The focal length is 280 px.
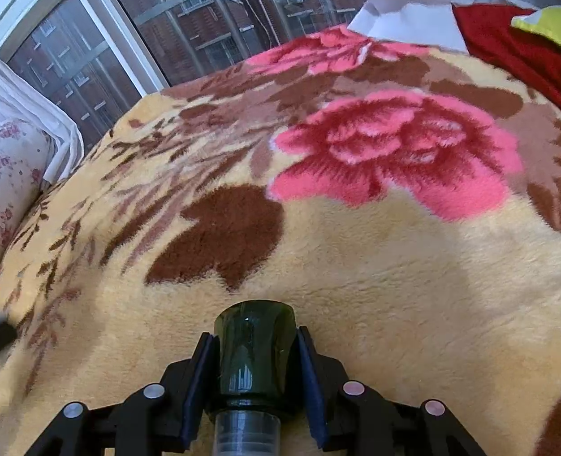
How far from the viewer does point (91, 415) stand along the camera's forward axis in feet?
0.181

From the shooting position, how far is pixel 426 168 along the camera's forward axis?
0.526ft

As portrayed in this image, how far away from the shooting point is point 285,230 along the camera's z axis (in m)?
0.163

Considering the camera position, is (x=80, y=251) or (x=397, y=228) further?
(x=80, y=251)

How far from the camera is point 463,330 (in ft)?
0.281

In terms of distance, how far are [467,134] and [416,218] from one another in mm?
105

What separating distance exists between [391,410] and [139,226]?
0.224 m

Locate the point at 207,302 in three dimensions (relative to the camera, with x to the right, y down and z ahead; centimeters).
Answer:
(-4.0, 4.1, 14.5)

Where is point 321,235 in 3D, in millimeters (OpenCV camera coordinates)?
(23, 4, 152)

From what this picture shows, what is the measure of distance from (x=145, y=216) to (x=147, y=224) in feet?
0.037

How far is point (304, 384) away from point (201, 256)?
11.1 centimetres

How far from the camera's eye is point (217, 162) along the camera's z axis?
0.237 m

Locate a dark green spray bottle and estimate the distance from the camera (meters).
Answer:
[256,360], 0.089 meters

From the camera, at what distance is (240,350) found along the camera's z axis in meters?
0.092

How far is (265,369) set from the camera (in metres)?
0.086

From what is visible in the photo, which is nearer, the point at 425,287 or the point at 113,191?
the point at 425,287

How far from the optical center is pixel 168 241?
7.59 inches

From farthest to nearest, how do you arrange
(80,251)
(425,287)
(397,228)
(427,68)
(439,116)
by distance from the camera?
1. (427,68)
2. (80,251)
3. (439,116)
4. (397,228)
5. (425,287)
